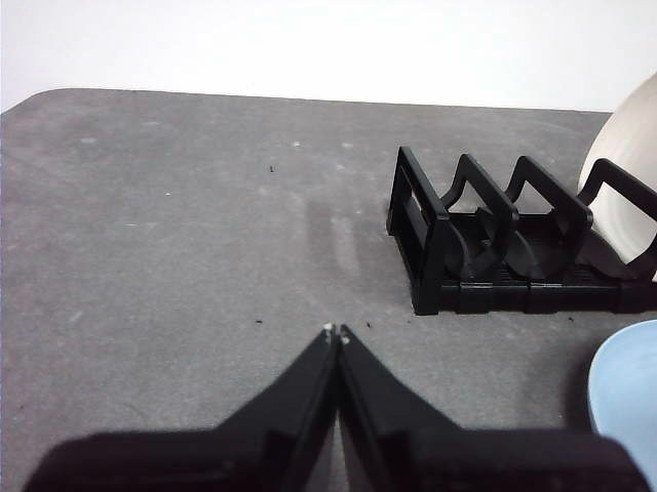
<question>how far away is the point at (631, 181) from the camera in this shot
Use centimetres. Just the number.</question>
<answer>36.0</answer>
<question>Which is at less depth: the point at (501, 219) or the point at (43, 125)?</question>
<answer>point at (501, 219)</answer>
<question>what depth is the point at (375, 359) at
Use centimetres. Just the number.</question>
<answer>10.7</answer>
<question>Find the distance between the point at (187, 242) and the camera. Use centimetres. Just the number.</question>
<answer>37.7</answer>
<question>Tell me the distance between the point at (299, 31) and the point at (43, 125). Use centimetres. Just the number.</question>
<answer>37.1</answer>
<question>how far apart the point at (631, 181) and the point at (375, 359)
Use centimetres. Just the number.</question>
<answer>34.3</answer>
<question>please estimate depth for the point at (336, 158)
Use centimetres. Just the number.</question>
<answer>55.1</answer>
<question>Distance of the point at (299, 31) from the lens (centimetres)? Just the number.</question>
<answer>69.9</answer>
